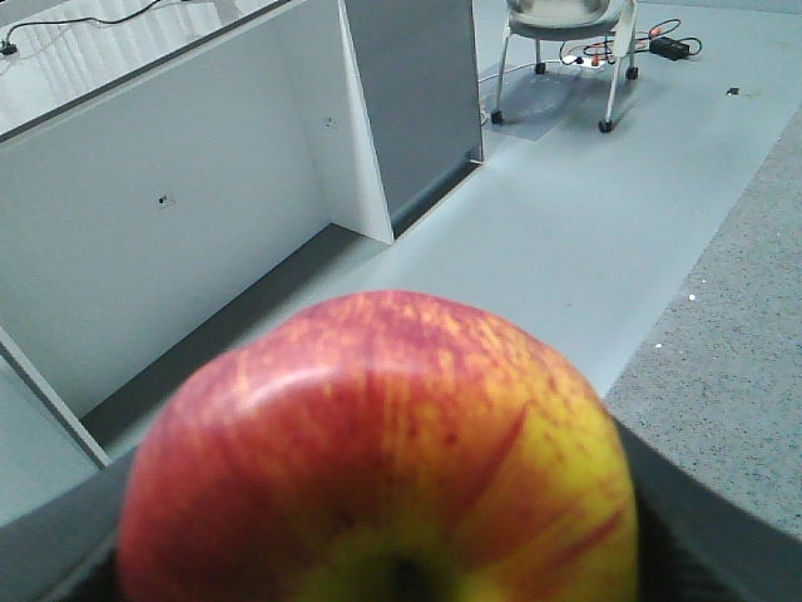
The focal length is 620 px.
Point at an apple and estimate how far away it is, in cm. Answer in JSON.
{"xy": [396, 448], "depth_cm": 7.1}
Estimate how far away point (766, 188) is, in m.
0.834
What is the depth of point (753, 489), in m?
0.524
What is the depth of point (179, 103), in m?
1.749
